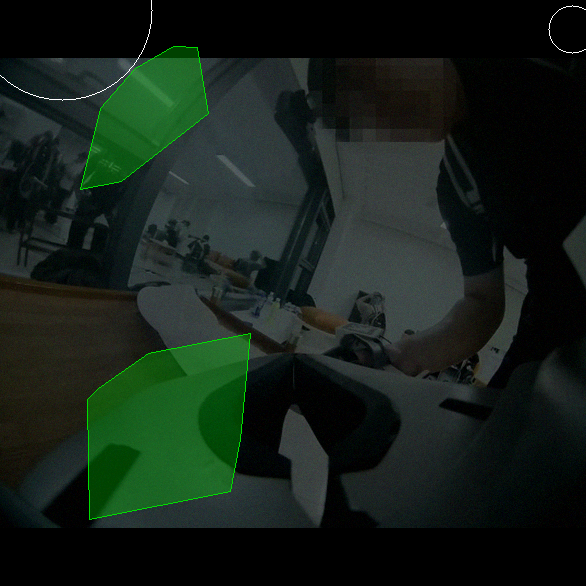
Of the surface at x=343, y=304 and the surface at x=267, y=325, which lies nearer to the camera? surface at x=267, y=325
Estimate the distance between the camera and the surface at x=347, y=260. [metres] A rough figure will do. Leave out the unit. 3.4
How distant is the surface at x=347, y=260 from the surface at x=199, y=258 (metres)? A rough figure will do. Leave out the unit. 3.0
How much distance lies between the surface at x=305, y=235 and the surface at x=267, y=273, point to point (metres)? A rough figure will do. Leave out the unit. 0.7
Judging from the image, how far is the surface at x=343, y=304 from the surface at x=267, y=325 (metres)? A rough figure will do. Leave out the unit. 2.5
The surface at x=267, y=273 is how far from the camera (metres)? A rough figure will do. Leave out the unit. 2.0
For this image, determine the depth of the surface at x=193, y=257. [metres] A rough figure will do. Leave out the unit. 1.1
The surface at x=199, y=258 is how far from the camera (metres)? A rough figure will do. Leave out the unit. 1.2
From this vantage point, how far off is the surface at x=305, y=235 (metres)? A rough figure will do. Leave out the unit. 2.0
